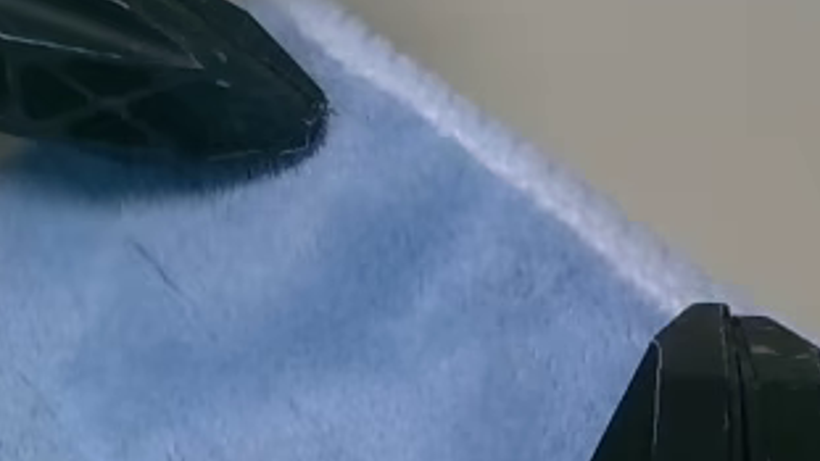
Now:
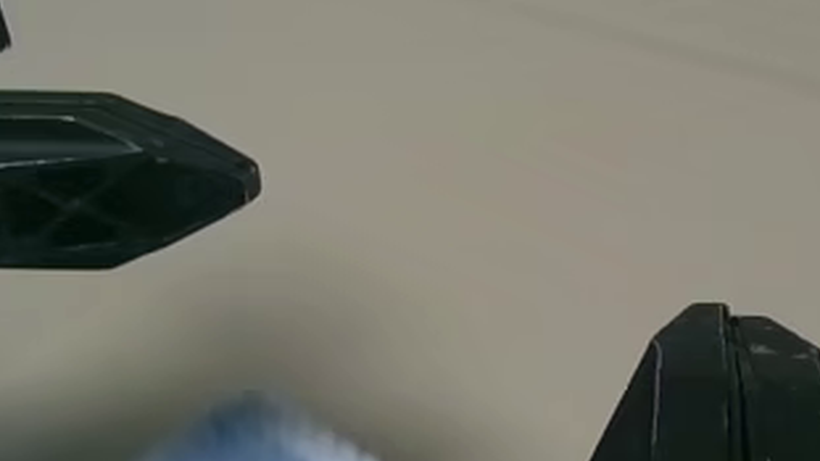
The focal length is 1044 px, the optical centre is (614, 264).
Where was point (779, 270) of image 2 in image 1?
out of view
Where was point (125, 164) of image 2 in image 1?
moved
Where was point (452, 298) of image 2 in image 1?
out of view
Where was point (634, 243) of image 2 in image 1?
out of view
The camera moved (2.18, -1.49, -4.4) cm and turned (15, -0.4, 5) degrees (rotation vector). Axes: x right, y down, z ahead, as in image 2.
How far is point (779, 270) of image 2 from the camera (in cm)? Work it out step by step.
Match in image 1: out of view, so can't triangulate
Depth ≈ 33.9 cm
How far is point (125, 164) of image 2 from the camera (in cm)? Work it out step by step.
Match in image 1: it moved, so can't triangulate
Depth ≈ 20.1 cm
